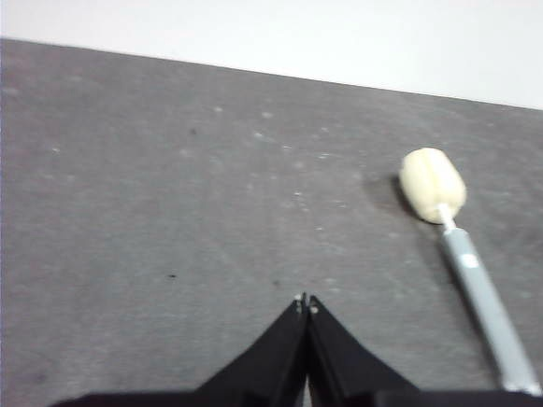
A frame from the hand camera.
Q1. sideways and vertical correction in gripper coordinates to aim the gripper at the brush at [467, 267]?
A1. The gripper should go 129 millimeters right and 82 millimeters down.

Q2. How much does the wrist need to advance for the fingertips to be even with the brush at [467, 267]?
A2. Roughly 205 millimeters.

